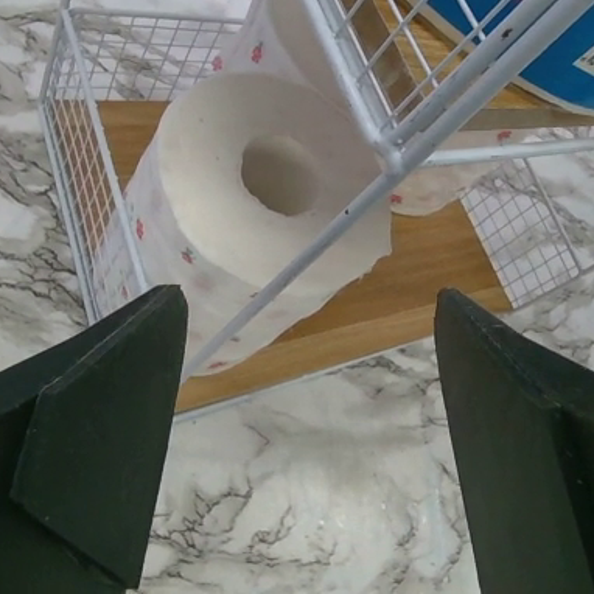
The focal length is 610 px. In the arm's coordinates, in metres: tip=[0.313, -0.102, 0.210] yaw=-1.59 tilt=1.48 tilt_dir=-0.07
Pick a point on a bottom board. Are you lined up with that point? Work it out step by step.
Bottom board: pixel (383, 313)
Where the gripper would land if it went straight down: (117, 467)
Error right in the image ≈ 0.147 m
Error up in the image ≈ 0.109 m
Image right, in the arm's axes = (cos(yaw), sin(yaw)) = (cos(-1.59), sin(-1.59)) = (-0.019, -1.000)
Image up, in the arm's axes = (-sin(yaw), cos(yaw)) = (1.000, -0.019)
Move = error right · image right + error up · image up = 0.147 · (-0.019, -1.000) + 0.109 · (1.000, -0.019) = (0.106, -0.149) m
Target = tip + move = (0.313, -0.102) + (0.106, -0.149) = (0.419, -0.251) m
Length of the move = √(0.106² + (-0.149)²) = 0.183 m
Lined up (within 0.02 m)? 0.183 ≥ 0.02, so no
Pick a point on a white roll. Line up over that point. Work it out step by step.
White roll: pixel (252, 162)
Where the gripper would land if it went straight down: (117, 467)
Error right in the image ≈ 0.010 m
Error up in the image ≈ 0.103 m
Image right, in the arm's axes = (cos(yaw), sin(yaw)) = (cos(-1.59), sin(-1.59)) = (-0.019, -1.000)
Image up, in the arm's axes = (-sin(yaw), cos(yaw)) = (1.000, -0.019)
Move = error right · image right + error up · image up = 0.010 · (-0.019, -1.000) + 0.103 · (1.000, -0.019) = (0.103, -0.012) m
Target = tip + move = (0.313, -0.102) + (0.103, -0.012) = (0.416, -0.114) m
Length of the move = √(0.103² + (-0.012)²) = 0.104 m
Lined up to begin with (within 0.02 m)? 0.104 ≥ 0.02, so no
